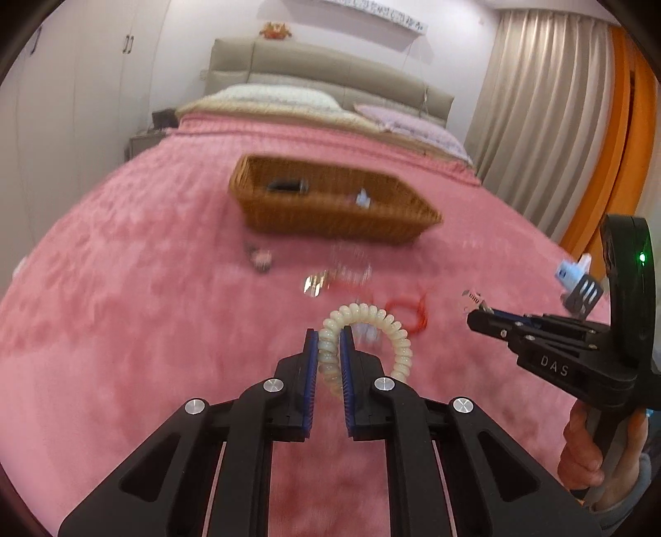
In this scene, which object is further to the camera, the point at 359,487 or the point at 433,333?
the point at 433,333

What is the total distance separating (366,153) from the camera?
0.960 meters

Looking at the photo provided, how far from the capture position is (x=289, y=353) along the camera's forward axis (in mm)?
182

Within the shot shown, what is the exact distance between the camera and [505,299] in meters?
0.317

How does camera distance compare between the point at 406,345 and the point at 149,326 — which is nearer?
the point at 406,345

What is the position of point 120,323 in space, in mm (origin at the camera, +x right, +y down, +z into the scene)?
(-172, 41, 151)

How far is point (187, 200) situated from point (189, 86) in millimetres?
1791

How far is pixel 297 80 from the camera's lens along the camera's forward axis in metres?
1.327

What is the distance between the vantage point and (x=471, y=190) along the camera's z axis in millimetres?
1054

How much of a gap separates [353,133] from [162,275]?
1.194 meters

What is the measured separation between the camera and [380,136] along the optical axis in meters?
1.168

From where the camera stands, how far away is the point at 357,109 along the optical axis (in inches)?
54.17

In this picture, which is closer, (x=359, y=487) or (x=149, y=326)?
(x=359, y=487)

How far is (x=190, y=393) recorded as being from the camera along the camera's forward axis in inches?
5.28

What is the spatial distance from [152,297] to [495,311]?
289mm

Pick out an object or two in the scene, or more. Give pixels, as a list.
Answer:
- cream spiral hair tie (397, 335)

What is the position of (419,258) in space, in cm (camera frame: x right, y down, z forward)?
(12.4, -2.1, 34.4)

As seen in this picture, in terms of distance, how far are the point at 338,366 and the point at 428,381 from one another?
0.120m
